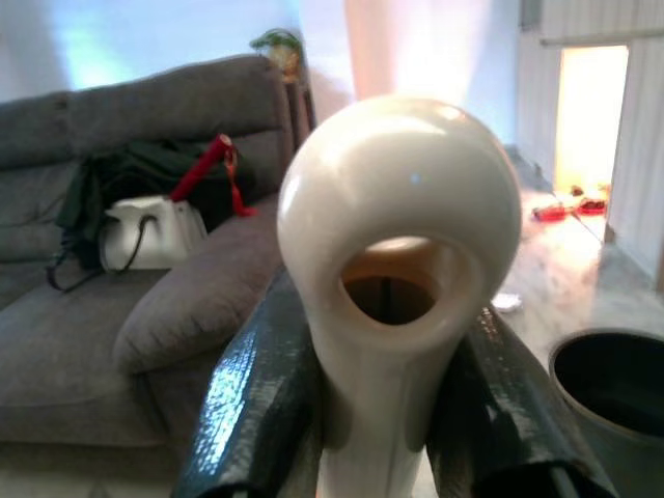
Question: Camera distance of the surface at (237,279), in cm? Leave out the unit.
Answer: 80.8

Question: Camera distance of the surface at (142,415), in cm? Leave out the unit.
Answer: 83.7

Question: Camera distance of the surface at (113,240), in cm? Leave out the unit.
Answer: 111.0

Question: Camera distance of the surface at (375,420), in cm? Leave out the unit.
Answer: 6.7

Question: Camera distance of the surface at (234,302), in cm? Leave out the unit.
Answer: 76.4

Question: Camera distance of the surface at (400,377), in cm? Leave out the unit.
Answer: 6.0

